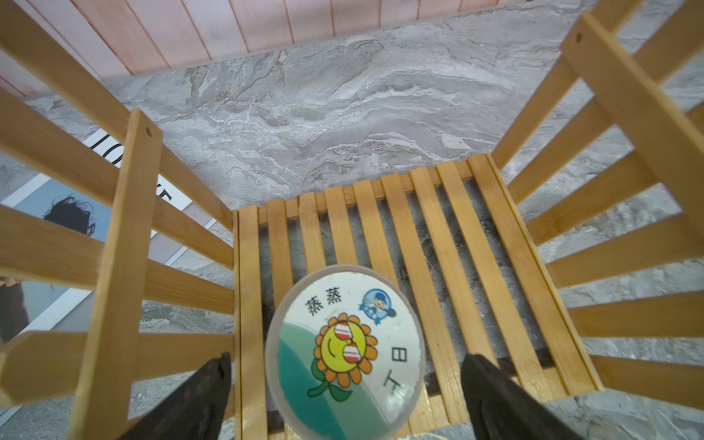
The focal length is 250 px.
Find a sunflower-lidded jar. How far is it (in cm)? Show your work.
Position in the image: (345, 349)
Opposite edges: (265, 352), (424, 352)
Span in pixels = 424 - 265 = 159 px
Real span ≈ 8.0 cm
Distance from the camera = focal length · real span / span in pixels = 250 · 8.0 / 159 = 12.6 cm
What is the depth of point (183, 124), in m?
0.334
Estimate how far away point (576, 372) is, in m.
0.186
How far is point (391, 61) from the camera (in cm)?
34.5
